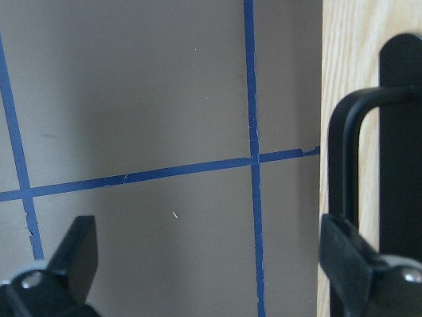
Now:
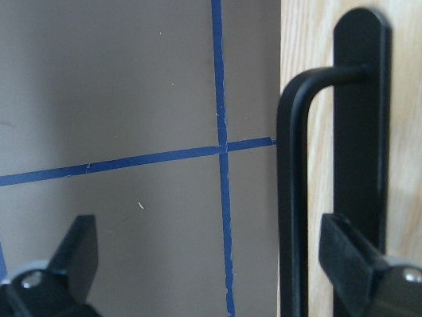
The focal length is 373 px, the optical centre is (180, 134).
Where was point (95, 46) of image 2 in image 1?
[133, 63]
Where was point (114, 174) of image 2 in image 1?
[150, 184]
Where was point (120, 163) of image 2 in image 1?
[156, 174]
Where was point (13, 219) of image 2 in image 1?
[55, 227]
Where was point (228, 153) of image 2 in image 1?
[260, 164]
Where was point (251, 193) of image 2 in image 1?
[282, 203]
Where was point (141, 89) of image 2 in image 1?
[176, 103]
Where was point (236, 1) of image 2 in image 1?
[269, 17]
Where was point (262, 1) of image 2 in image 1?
[293, 17]
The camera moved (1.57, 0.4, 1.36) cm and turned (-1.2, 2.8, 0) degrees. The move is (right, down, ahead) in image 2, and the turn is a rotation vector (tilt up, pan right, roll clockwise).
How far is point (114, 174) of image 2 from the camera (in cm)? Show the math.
In image 1: (150, 184)
Lens distortion: small
Corrected for the turn = (150, 184) rotated by (1.2, -2.8, 0) degrees = (132, 176)
Shift in x = 132 - 114 = 18 px
Pixels from centre = 132 - 180 = -48 px
Depth = (focal length * move right - pixels from centre * move ahead) / shift = (373 * 1.57 - (-48) * 1.36) / 18 = (585.61 - (-65.28)) / 18 = 650.89 / 18 = 36.2 cm
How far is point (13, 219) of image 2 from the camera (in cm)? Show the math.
In image 1: (55, 227)
Lens distortion: small
Corrected for the turn = (55, 227) rotated by (1.2, -2.8, 0) degrees = (35, 220)
Shift in x = 35 - 13 = 22 px
Pixels from centre = 35 - 180 = -145 px
Depth = (focal length * move right - pixels from centre * move ahead) / shift = (373 * 1.57 - (-145) * 1.36) / 22 = (585.61 - (-197.2)) / 22 = 782.81 / 22 = 35.6 cm
